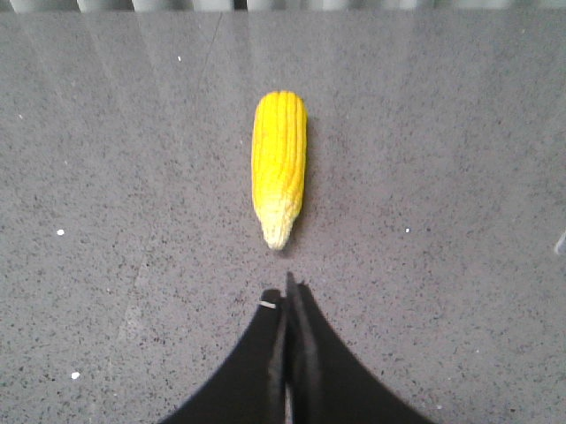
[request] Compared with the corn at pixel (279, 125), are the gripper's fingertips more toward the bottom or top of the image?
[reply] bottom
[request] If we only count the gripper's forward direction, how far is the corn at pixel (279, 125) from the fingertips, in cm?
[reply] 29.9
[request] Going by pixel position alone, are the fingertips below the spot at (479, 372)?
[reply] no
